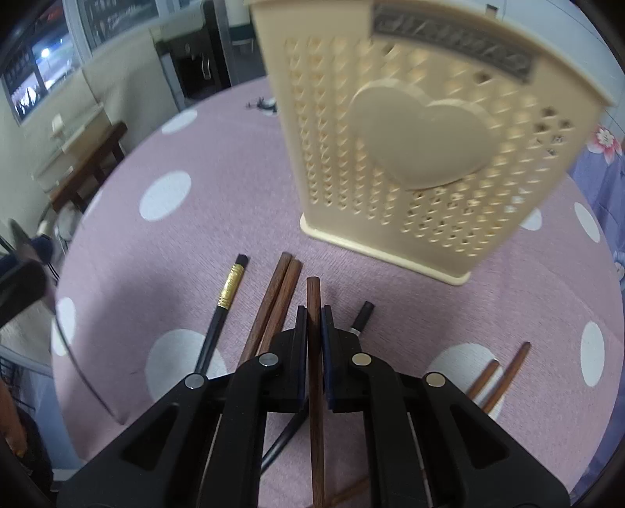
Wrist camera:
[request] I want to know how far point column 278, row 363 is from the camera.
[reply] Approx. 3.0 inches
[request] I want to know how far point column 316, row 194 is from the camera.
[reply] Approx. 5.2 inches
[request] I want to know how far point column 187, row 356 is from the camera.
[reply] Approx. 5.3 inches
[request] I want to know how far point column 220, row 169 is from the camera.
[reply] Approx. 9.0 inches
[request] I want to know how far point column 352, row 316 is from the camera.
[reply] Approx. 5.7 inches
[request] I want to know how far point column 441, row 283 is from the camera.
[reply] Approx. 5.9 inches
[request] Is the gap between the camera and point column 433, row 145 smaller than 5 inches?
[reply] Yes
